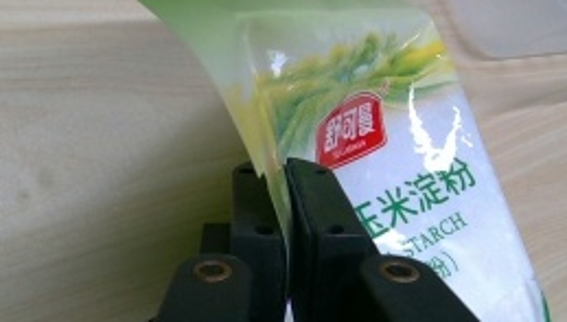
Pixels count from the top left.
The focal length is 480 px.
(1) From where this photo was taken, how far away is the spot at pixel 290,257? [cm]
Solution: About 9.3 centimetres.
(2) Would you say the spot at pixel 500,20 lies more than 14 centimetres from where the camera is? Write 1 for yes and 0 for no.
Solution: 1
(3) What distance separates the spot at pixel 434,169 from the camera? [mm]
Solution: About 155 millimetres.
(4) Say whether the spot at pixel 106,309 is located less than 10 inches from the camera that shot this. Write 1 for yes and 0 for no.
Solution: 1
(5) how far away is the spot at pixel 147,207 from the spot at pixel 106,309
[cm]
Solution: About 3.6 centimetres.
